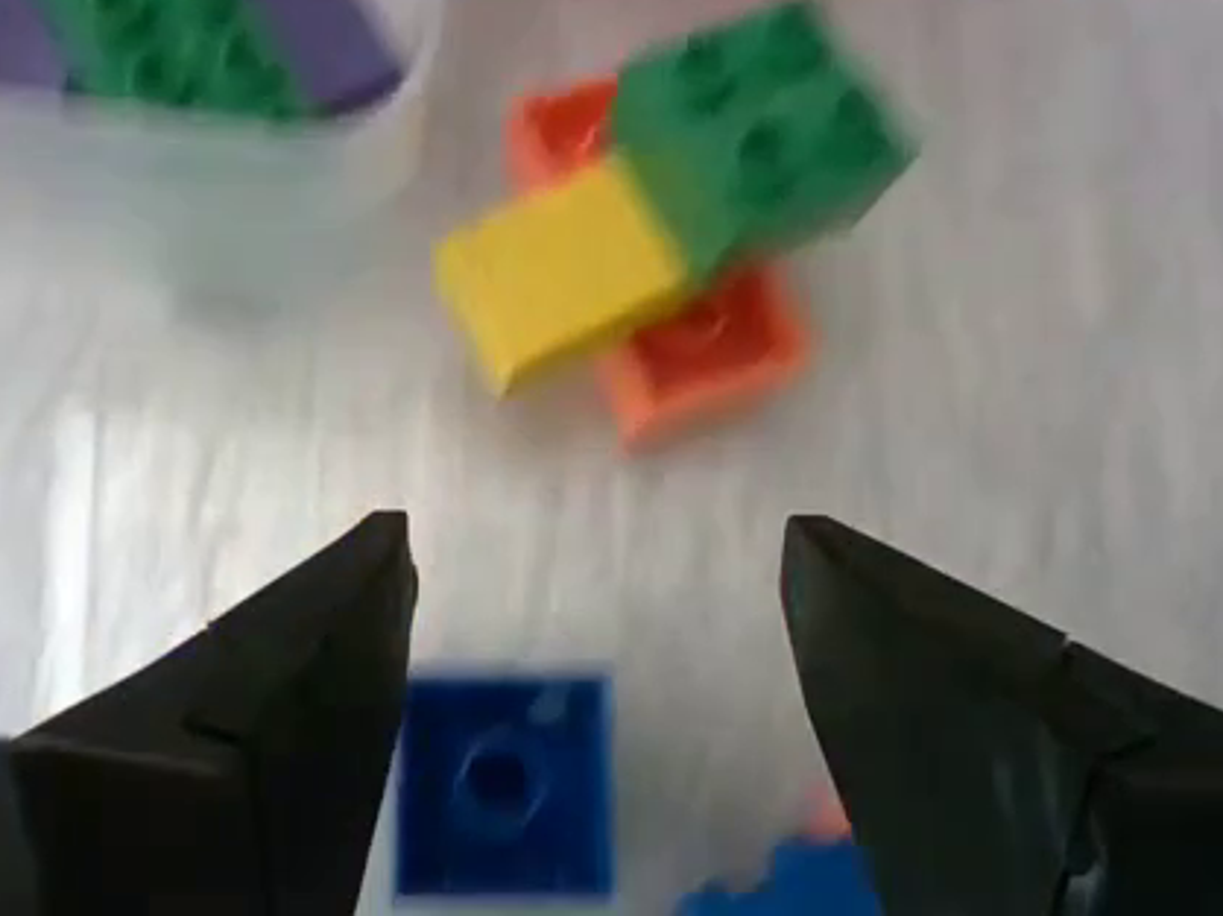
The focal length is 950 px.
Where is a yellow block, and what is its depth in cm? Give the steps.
Pixel: (566, 270)
Edges: (461, 321), (658, 223)
Size in the image = sqrt((658 - 461)^2 + (321 - 223)^2) = 220 px
Real size ≈ 3.5 cm
Distance from the camera = focal length * real size / size in the image = 950 * 3.5 / 220 = 15.1 cm
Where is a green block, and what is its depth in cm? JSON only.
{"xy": [162, 36], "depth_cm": 17.3}
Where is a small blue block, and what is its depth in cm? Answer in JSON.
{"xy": [507, 779], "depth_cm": 14.3}
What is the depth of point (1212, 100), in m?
0.217
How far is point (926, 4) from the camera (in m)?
0.219
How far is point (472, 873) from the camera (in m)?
0.136
